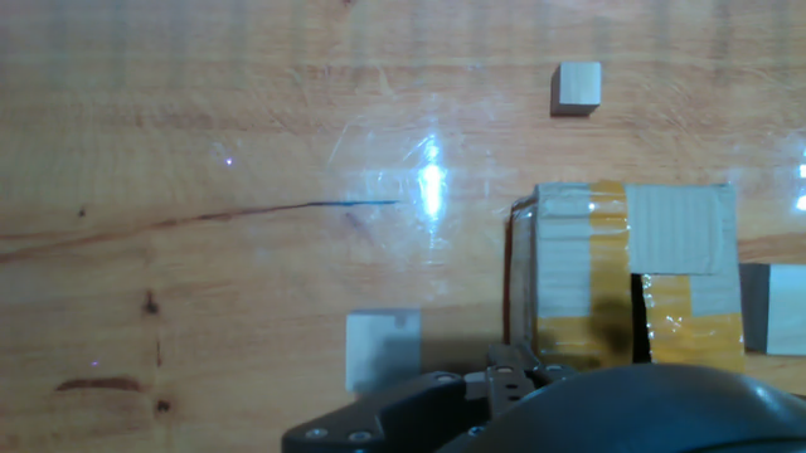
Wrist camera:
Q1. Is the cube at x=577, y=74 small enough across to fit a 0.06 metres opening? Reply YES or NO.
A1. YES

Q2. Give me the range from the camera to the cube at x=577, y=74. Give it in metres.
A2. It's about 0.40 metres away.

